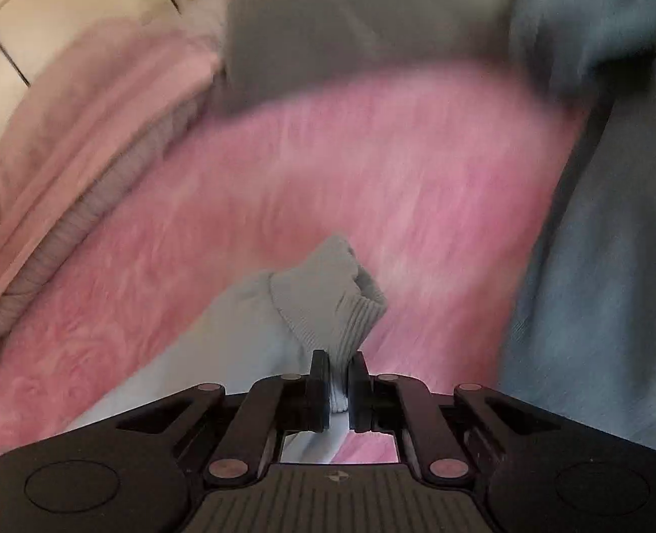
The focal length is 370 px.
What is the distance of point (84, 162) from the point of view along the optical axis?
1.283ft

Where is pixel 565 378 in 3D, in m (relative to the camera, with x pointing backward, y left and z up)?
(-0.160, -0.121, -0.057)

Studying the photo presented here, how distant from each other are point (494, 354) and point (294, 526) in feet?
0.624

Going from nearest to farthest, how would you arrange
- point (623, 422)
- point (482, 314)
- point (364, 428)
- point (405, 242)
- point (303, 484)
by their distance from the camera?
point (303, 484)
point (364, 428)
point (623, 422)
point (482, 314)
point (405, 242)

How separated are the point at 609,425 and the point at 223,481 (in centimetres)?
17.3

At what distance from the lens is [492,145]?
294 mm

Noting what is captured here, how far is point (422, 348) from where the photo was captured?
0.224 m

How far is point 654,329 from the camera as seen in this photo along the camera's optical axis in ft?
0.417

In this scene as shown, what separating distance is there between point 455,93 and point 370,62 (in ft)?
0.291

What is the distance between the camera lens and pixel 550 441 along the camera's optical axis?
2.21 inches

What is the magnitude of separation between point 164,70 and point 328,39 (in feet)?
0.759

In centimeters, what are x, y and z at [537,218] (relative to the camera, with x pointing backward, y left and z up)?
(-24.4, -15.2, 3.5)

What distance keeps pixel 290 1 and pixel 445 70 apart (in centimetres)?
20.1

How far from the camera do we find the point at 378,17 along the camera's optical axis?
30.8 cm

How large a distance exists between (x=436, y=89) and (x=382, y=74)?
0.186 feet

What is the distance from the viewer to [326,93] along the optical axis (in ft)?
1.214

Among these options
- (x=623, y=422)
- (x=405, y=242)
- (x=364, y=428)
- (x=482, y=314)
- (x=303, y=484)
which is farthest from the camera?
(x=405, y=242)

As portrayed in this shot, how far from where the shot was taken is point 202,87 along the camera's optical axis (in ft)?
1.414

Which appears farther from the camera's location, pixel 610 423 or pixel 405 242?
pixel 405 242

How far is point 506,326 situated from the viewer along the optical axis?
20.9 centimetres

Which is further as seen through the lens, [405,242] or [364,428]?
[405,242]

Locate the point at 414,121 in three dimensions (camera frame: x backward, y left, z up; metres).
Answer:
(-0.328, -0.079, 0.135)

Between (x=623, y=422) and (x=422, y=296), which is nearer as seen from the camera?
(x=623, y=422)
